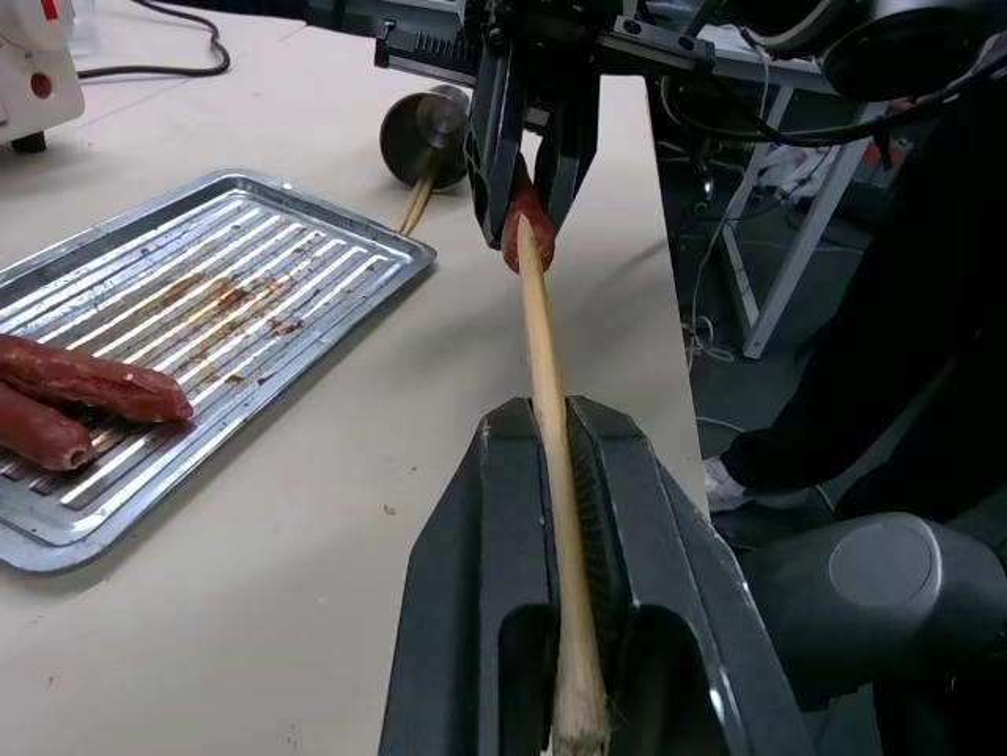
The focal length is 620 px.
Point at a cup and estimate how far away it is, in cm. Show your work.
Location: (422, 137)
Opposite edges: (422, 178), (425, 91)
Span in the image = √((425 − 422)² + (178 − 91)²) = 87 px
True span ≈ 5.0 cm
Distance = focal length × true span / span in the image = 620 × 5.0 / 87 = 35.6 cm
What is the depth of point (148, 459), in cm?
19.7
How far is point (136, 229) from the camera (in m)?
0.297
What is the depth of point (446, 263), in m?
0.321
